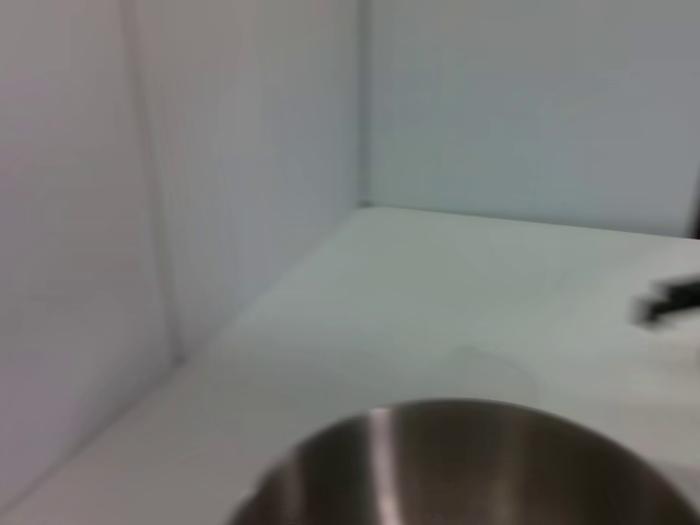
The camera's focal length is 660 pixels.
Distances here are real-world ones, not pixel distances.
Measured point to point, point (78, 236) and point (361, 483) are 9.5in apart.
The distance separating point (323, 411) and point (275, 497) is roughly 7.6in.
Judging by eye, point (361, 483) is 14.1in from the camera.
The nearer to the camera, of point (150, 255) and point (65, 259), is point (65, 259).
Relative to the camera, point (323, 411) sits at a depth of 20.5in.
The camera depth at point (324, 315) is 25.7in.
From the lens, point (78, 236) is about 17.2in away.
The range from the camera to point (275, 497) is 12.9in.
